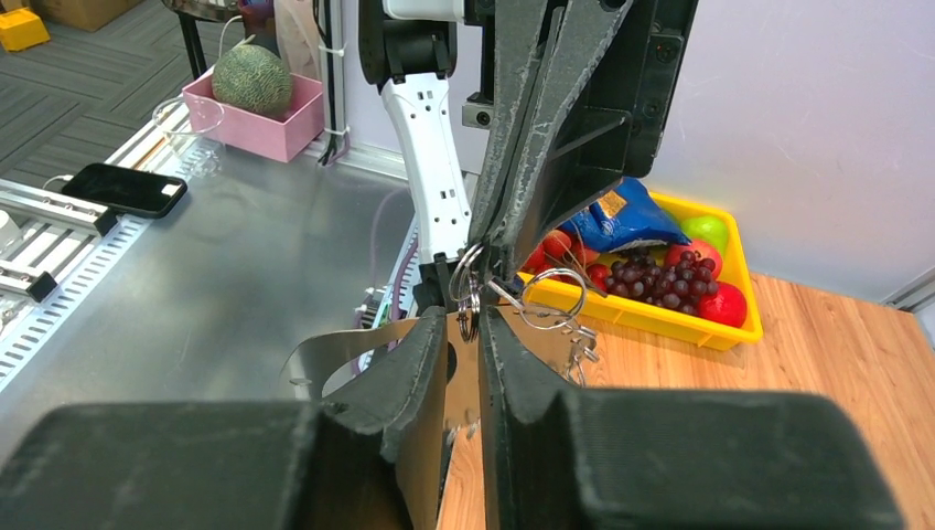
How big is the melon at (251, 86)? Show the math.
True size ~ 10.4 cm
Endpoints: (246, 110), (261, 46)
Apparent size = sqrt((261 - 246)**2 + (110 - 46)**2) = 66 px
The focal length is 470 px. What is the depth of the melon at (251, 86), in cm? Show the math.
Depth = focal length * true size / apparent size = 470 * 10.4 / 66 = 74.1 cm
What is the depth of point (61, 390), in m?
0.496
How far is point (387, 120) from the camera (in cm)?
76.1
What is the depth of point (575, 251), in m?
0.664
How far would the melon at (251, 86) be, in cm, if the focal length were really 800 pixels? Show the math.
Depth = focal length * true size / apparent size = 800 * 10.4 / 66 = 126.1 cm
